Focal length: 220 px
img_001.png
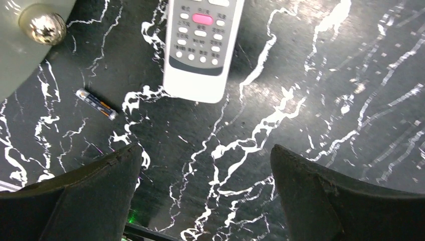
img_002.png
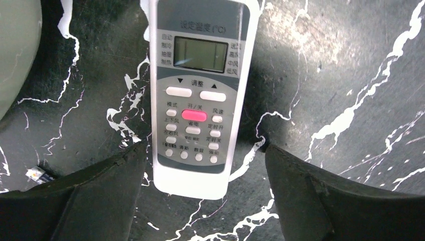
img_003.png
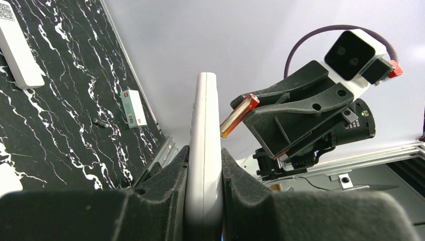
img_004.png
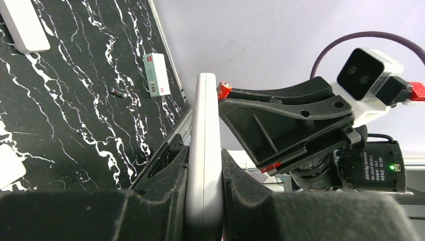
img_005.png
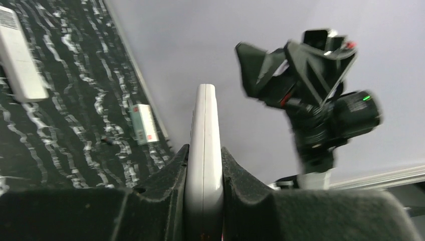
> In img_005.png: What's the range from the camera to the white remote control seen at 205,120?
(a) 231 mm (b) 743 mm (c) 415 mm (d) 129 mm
(d)
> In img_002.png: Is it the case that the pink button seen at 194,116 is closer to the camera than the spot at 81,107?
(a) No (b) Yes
(b)
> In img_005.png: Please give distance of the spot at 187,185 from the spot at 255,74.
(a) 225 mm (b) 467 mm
(a)
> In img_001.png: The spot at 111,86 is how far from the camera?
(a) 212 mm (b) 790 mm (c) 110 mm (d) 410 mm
(a)
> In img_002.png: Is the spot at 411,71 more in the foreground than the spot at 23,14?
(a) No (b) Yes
(a)
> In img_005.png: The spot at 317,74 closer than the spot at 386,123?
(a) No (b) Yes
(b)
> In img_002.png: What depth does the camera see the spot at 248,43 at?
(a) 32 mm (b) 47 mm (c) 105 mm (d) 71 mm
(c)
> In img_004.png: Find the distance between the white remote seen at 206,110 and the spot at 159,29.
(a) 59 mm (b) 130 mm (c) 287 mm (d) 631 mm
(d)
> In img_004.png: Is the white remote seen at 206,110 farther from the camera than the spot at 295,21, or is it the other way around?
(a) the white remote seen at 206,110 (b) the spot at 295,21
(b)
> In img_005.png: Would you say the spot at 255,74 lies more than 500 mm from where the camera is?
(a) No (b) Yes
(a)
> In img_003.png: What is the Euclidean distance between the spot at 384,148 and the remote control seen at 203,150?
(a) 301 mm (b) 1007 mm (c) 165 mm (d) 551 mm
(b)
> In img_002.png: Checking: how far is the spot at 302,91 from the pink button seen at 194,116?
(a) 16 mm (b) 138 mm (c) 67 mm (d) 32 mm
(c)
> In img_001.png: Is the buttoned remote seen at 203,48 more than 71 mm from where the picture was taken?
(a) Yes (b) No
(a)
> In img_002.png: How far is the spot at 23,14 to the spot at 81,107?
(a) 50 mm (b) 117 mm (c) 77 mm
(c)
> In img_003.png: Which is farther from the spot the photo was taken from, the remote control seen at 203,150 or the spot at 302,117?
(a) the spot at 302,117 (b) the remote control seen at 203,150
(a)
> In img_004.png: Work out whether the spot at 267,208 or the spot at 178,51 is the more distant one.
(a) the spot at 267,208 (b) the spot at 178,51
(b)
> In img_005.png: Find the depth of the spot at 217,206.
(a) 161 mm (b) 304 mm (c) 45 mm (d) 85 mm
(d)
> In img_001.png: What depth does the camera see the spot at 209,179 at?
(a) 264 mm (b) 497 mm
(a)
